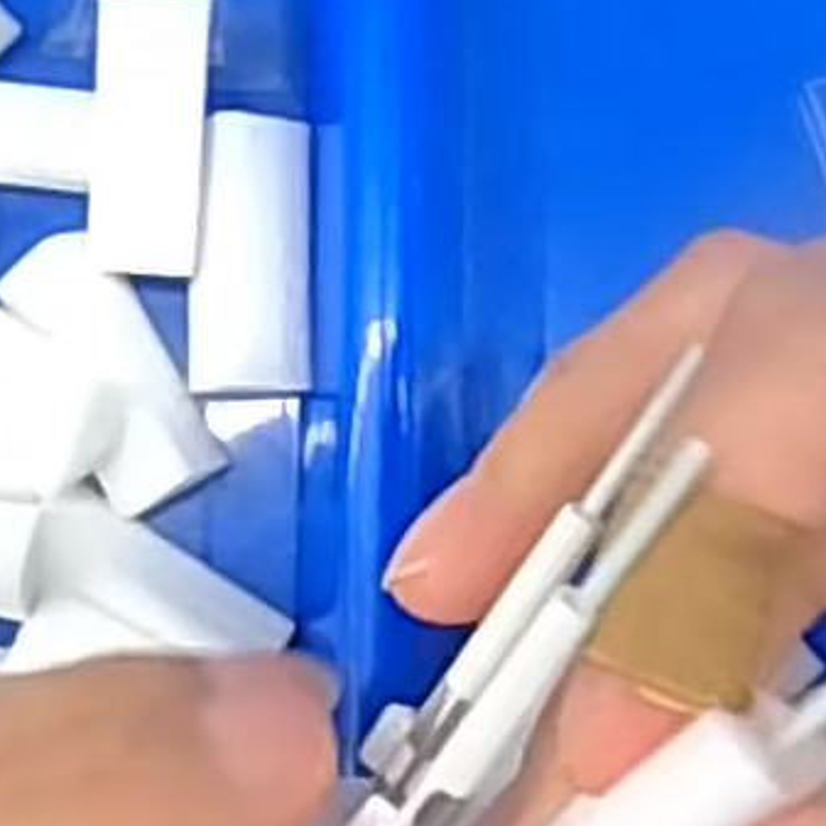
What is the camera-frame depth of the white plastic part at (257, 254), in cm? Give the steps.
Edge pixels: (248, 112), (248, 398)
True size across the line of sight ≈ 4.7 cm
Size in the image = 398 - 112 = 286 px
Focal length ≈ 1780 px
Depth = focal length × true size / size in the image = 1780 × 4.7 / 286 = 29.3 cm
